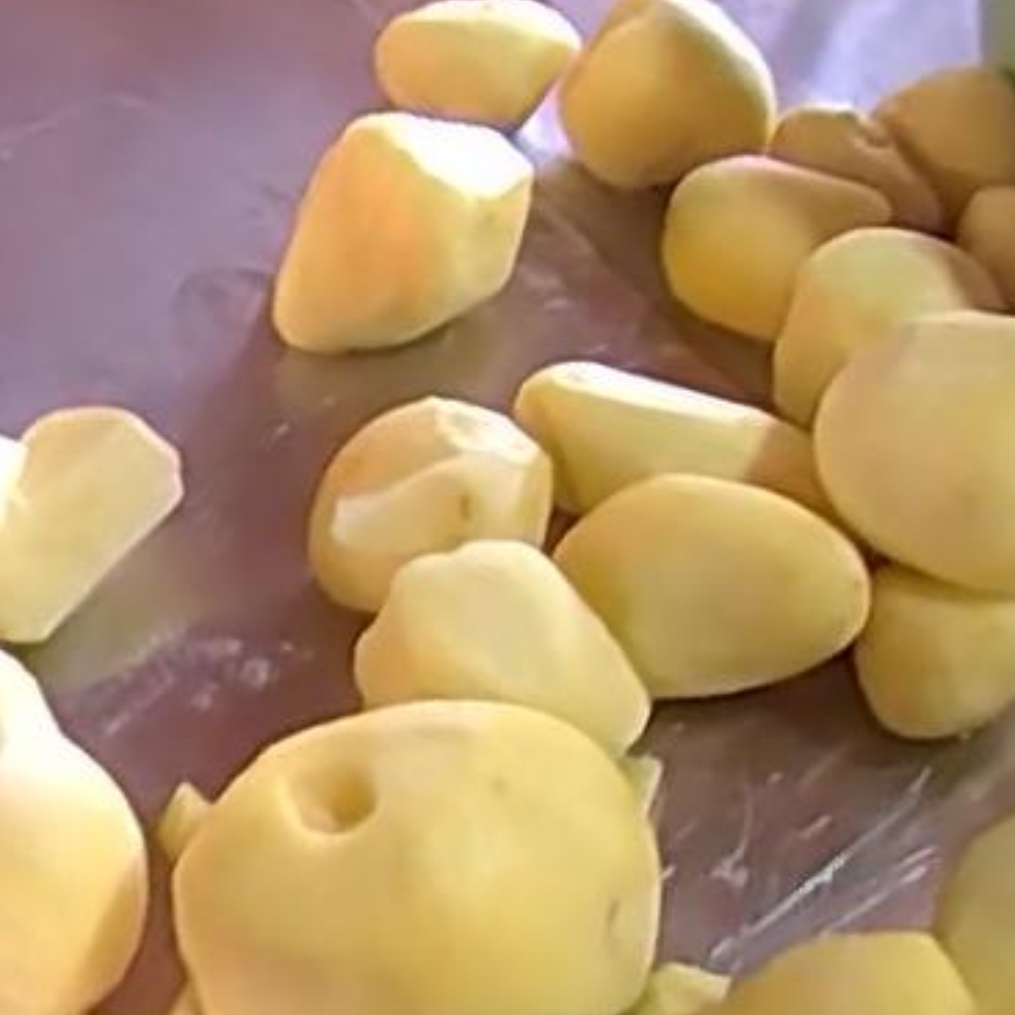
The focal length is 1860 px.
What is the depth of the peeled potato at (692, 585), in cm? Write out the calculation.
Endpoints: (561, 570), (868, 571)
Actual span ≈ 7.9 cm
Span in the image = √((868 - 561)² + (571 - 570)²) = 307 px
Depth = focal length × actual span / span in the image = 1860 × 7.9 / 307 = 47.9 cm
